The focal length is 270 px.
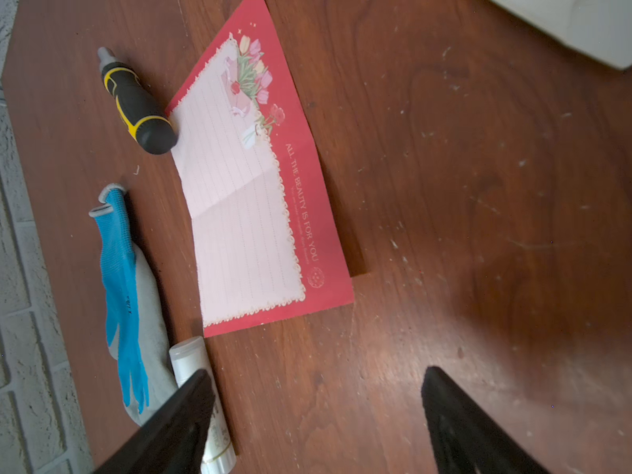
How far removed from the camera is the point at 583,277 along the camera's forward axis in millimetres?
91

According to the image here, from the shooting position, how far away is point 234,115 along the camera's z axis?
17.0 cm

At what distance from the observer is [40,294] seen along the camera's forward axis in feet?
1.703

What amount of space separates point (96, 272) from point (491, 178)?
1.408ft

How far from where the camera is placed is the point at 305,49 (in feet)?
0.448

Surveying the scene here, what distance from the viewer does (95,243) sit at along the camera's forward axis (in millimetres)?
330

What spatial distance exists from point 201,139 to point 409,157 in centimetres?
14.8

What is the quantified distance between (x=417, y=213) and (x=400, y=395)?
0.280ft

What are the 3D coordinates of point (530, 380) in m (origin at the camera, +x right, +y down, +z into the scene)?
(0.083, 0.052, 0.103)

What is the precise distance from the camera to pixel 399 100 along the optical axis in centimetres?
11.5

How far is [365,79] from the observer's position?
0.122m

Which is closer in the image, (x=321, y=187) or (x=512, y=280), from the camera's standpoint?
(x=512, y=280)

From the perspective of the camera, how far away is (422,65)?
108mm

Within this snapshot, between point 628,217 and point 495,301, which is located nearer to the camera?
point 628,217

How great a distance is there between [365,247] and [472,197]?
0.166 feet

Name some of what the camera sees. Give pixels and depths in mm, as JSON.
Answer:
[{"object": "brown wooden desk", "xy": [487, 206], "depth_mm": 103}, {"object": "letter", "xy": [248, 214], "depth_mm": 173}]

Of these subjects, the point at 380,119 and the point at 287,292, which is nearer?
the point at 380,119

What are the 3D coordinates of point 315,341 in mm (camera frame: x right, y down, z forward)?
(-1, 58, 160)
